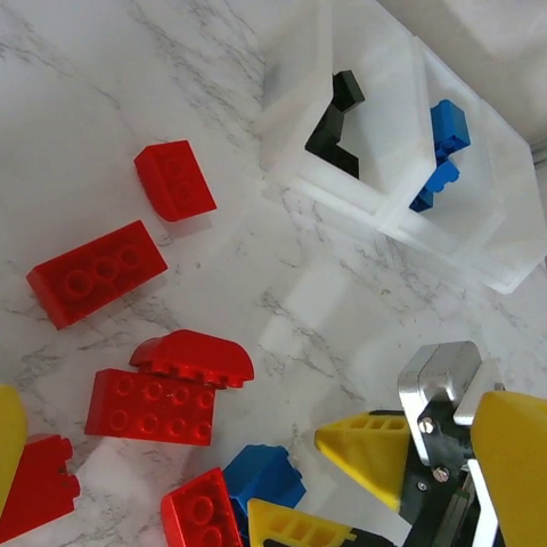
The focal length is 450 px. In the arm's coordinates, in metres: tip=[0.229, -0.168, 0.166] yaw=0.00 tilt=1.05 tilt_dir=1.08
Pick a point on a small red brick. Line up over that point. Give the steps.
Small red brick: at (39, 488)
Where the gripper would land: (38, 419)
Gap right in the image ≈ -0.004 m
Gap up in the image ≈ -0.027 m
Image right, in the arm's axes = (cos(yaw), sin(yaw)) = (cos(0.00), sin(0.00)) = (1.000, 0.000)
Image up, in the arm's axes = (-sin(yaw), cos(yaw)) = (0.000, 1.000)
Move = gap right × image right + gap up × image up = -0.004 × (1.000, 0.000) + (-0.027) × (0.000, 1.000) = (-0.004, -0.027) m
New position = tip + move = (0.229, -0.168) + (-0.004, -0.027) = (0.225, -0.195) m
Length of the move = √((-0.004)² + (-0.027)²) = 0.027 m
Lined up already (within 0.02 m)? 0.027 ≥ 0.02, so no
